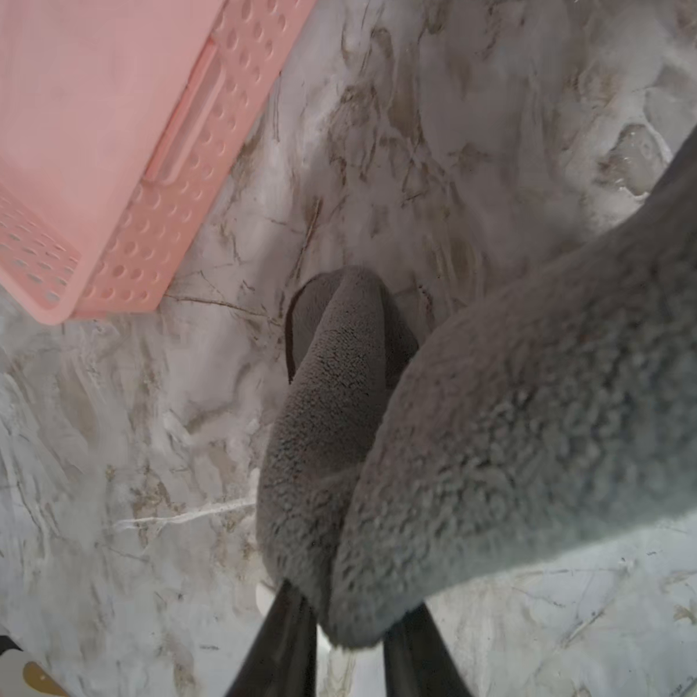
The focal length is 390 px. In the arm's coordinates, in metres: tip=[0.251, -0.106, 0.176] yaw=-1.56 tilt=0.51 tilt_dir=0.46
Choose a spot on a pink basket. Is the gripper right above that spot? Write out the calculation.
Pink basket: pixel (57, 119)
Spot straight below the gripper: (351, 581)
Offset right in the image ≈ -0.260 m
Offset up in the image ≈ 0.219 m
Image right, in the arm's axes = (cos(yaw), sin(yaw)) = (cos(-1.56), sin(-1.56)) = (0.011, -1.000)
Image up, in the arm's axes = (-sin(yaw), cos(yaw)) = (1.000, 0.011)
Move = offset right × image right + offset up × image up = -0.260 × (0.011, -1.000) + 0.219 × (1.000, 0.011) = (0.216, 0.262) m
Goal = tip + move = (0.251, -0.106) + (0.216, 0.262) = (0.467, 0.156) m
Length of the move = √(0.216² + 0.262²) = 0.340 m
Lined up (within 0.02 m)? 0.340 ≥ 0.02, so no
